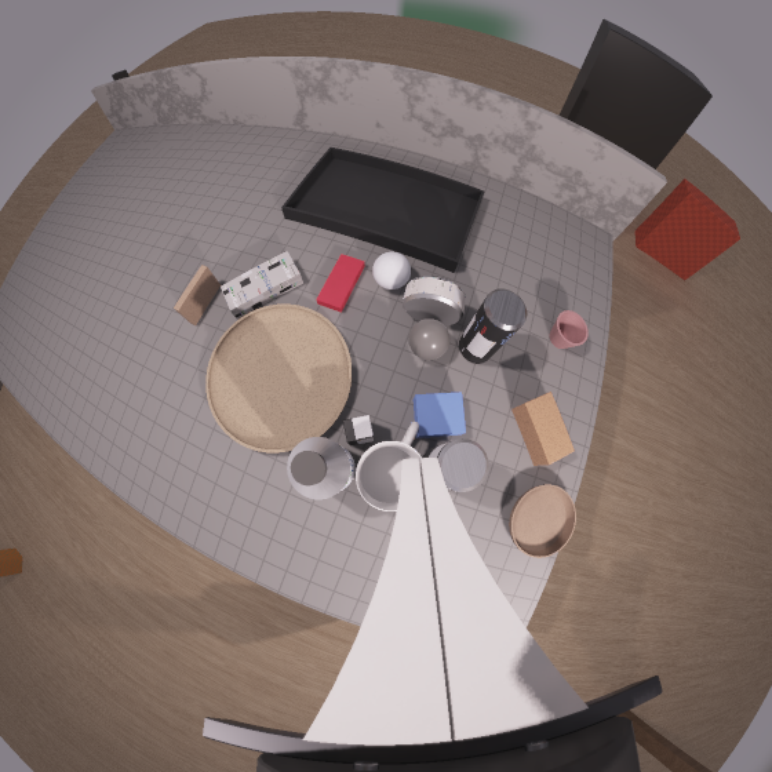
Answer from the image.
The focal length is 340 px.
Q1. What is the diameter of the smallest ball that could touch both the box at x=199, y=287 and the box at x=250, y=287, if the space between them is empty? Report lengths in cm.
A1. 2.3 cm

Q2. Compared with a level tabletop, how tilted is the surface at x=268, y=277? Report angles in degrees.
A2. 0°

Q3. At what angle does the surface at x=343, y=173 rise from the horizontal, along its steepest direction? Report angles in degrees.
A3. 0°

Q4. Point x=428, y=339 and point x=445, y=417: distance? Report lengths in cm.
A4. 10.2 cm

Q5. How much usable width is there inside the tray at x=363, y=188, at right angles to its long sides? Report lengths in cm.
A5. 17.4 cm

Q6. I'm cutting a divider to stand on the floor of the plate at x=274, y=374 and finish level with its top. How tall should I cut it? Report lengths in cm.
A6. 1.5 cm

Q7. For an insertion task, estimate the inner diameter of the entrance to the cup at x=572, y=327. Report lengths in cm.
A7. 5.1 cm

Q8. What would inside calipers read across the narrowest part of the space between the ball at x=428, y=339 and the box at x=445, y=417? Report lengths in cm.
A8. 4.8 cm

